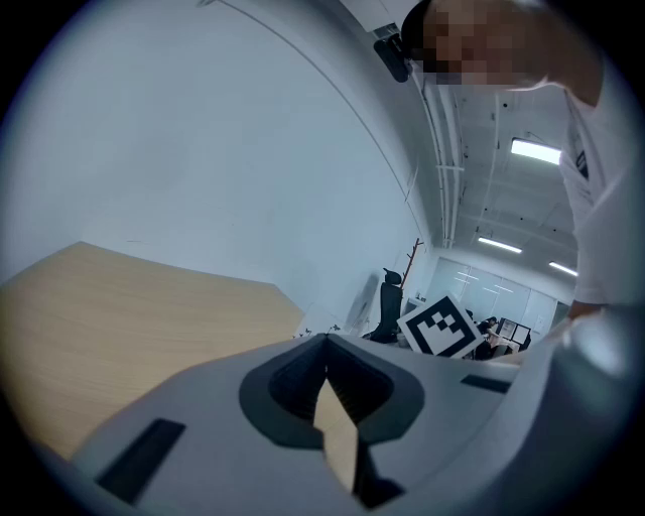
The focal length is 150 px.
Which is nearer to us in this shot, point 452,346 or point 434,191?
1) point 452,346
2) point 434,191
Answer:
1
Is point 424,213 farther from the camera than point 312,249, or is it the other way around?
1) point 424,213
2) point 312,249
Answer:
1
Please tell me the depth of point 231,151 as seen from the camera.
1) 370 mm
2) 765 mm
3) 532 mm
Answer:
3
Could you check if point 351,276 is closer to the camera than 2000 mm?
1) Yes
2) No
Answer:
1
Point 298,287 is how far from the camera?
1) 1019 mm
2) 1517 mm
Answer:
1
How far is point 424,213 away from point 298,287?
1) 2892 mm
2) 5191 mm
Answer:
1
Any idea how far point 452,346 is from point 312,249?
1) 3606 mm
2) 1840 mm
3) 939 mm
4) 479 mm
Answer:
3
